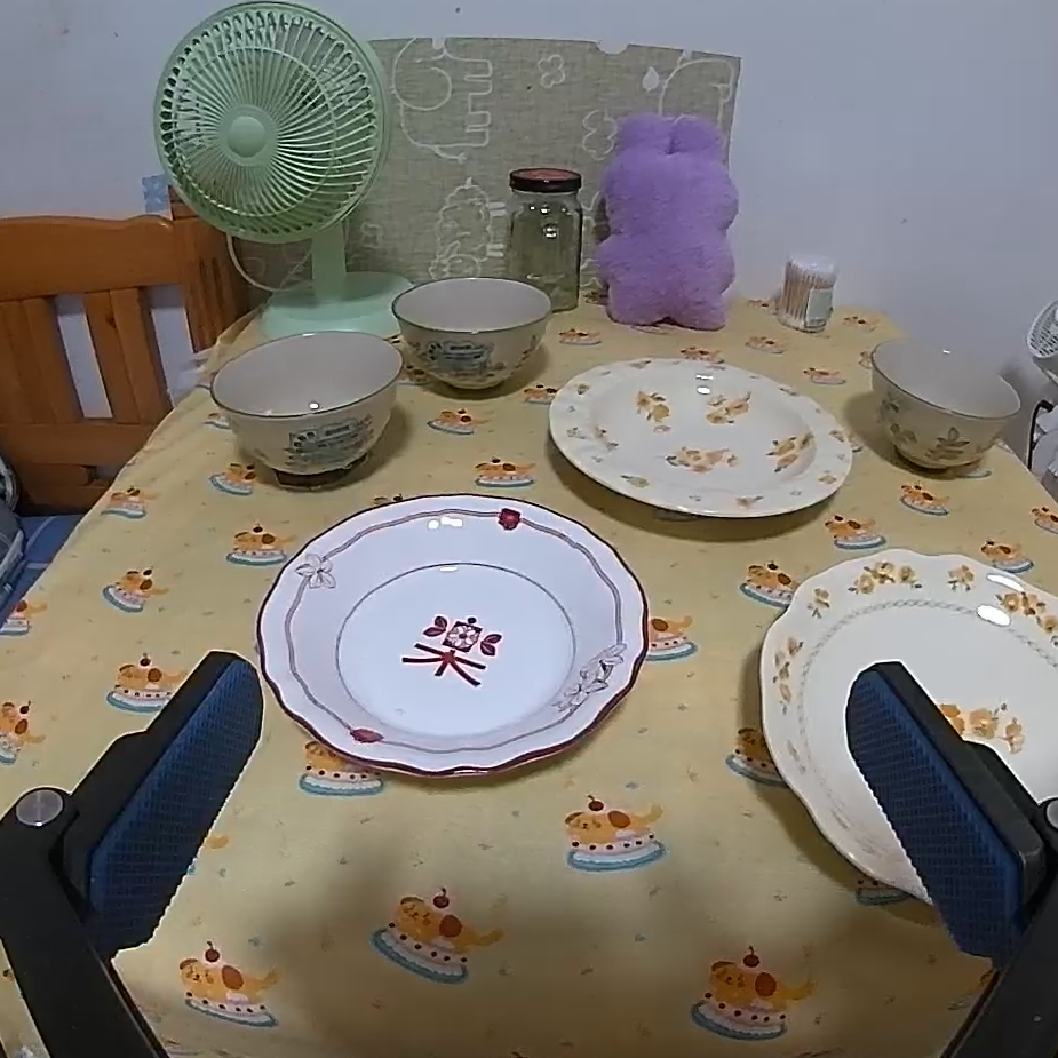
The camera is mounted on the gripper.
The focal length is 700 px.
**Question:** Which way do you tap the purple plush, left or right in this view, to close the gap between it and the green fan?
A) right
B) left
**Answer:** B) left

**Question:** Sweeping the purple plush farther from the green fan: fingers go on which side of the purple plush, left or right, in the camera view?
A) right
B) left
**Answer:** B) left

